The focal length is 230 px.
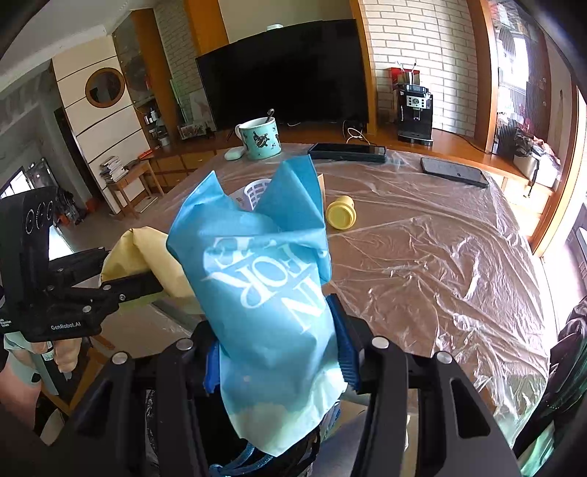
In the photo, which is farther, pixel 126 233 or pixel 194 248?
pixel 126 233

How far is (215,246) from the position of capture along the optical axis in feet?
0.264

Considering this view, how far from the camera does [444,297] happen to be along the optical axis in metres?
0.179

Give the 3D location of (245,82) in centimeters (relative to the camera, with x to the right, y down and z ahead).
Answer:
(-26.5, -120.3, 131.5)

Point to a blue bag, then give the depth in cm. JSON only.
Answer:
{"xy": [264, 294], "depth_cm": 8.2}

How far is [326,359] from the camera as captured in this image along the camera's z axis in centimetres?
8.6

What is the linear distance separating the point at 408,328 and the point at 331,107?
59.03 inches

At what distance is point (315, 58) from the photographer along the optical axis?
103.0 cm

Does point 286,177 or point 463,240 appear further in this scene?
point 463,240

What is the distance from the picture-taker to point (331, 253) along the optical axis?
250 millimetres

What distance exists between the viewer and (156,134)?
2.204 metres

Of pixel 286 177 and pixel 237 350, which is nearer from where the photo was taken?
pixel 237 350

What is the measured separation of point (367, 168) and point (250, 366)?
1.260ft

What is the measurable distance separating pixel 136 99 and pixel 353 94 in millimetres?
2572

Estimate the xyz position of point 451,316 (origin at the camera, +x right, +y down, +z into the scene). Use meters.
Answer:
(0.161, 0.066, 0.163)

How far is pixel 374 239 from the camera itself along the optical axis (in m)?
0.251

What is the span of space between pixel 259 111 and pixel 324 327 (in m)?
1.754

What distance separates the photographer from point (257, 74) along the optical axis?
124.3 cm
